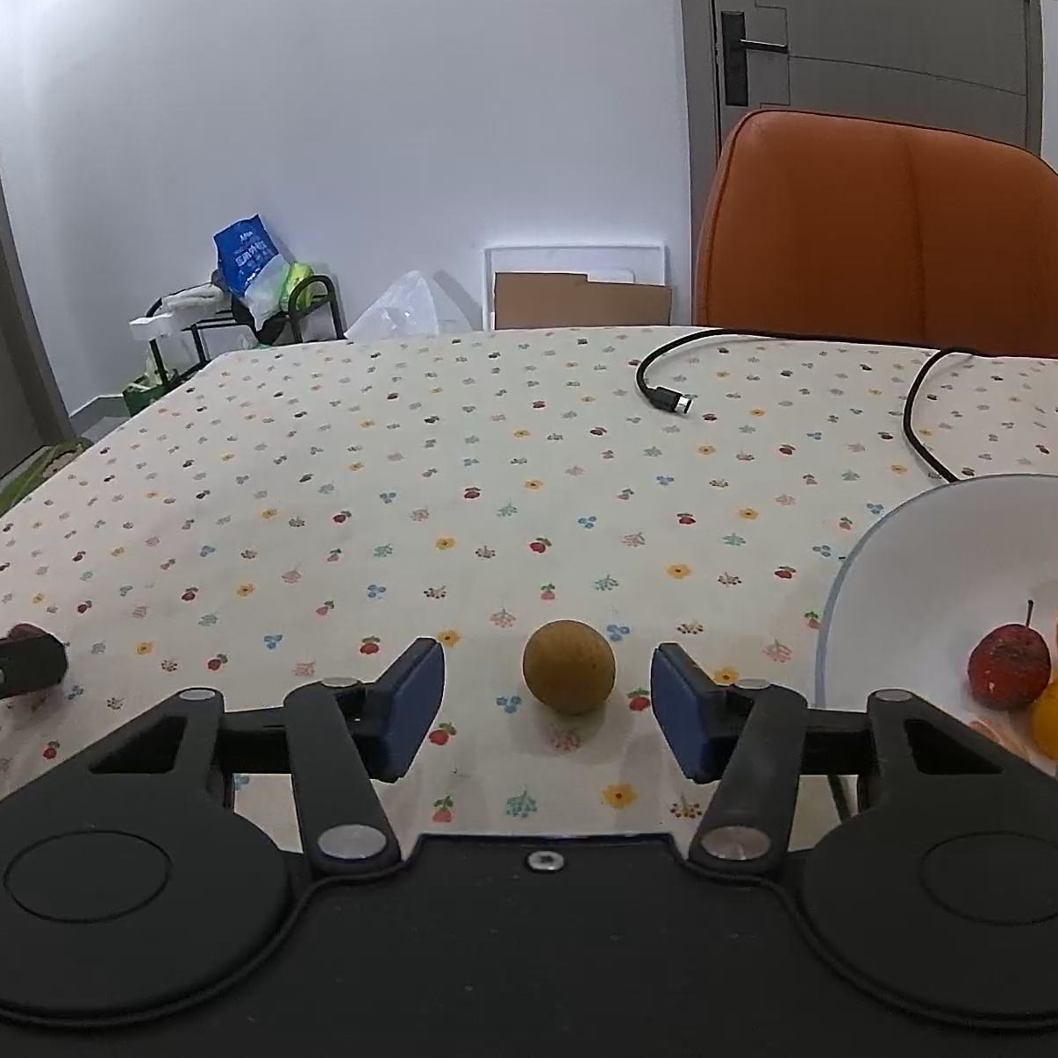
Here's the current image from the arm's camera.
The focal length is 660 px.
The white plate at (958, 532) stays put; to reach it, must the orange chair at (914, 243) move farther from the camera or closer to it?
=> closer
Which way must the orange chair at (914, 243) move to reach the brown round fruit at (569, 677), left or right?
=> left
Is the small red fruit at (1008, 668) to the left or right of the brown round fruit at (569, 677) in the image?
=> right
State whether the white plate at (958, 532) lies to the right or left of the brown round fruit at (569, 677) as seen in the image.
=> right
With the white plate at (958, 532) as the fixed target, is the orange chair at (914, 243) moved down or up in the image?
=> down
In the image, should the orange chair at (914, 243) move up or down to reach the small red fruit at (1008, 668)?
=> down
